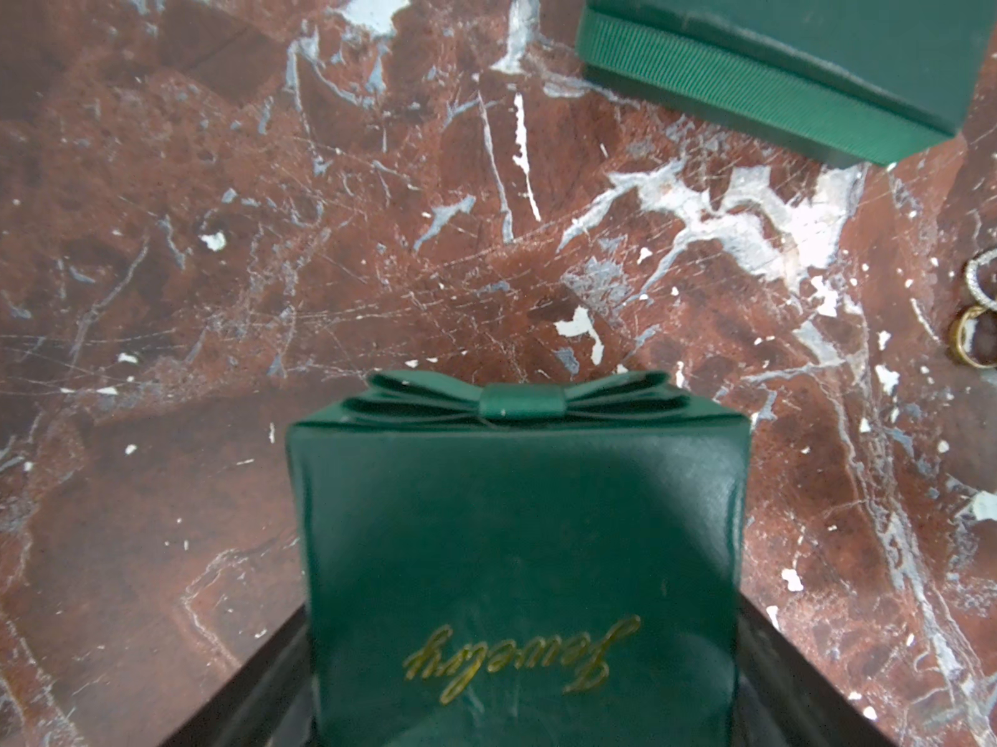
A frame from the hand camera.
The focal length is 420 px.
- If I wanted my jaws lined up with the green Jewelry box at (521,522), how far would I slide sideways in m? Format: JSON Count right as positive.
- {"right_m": -0.003}
